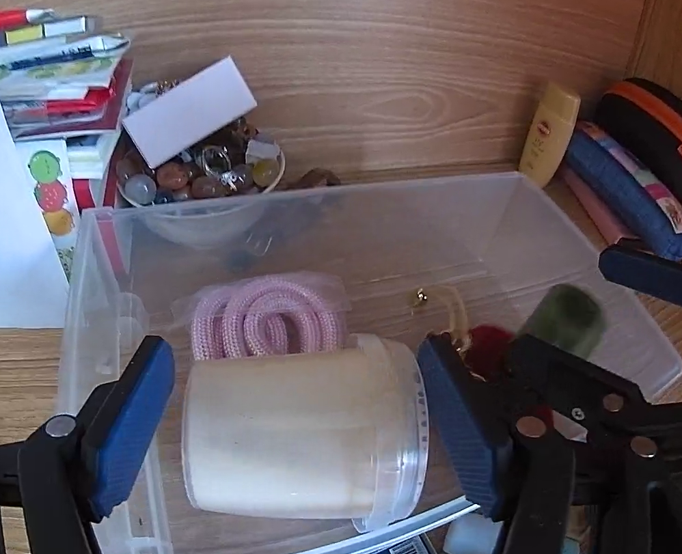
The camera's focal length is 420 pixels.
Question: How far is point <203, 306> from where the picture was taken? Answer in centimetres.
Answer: 20.1 cm

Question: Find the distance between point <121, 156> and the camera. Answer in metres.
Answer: 0.215 m

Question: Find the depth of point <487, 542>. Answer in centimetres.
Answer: 15.0 cm

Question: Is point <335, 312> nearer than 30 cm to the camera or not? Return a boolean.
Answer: true

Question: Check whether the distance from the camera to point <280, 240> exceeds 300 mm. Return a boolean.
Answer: false

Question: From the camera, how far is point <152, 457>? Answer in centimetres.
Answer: 17.0 cm

